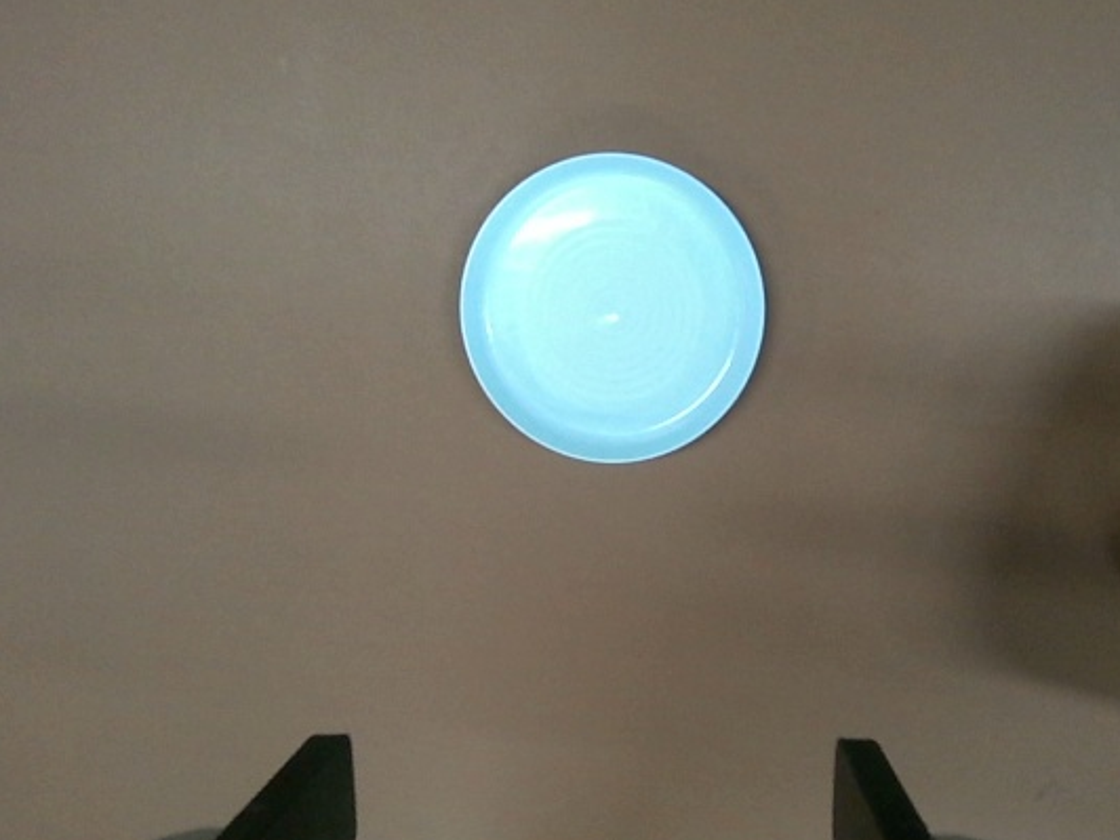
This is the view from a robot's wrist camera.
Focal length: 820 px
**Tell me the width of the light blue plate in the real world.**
18.4cm.

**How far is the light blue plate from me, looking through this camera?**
50.4cm.

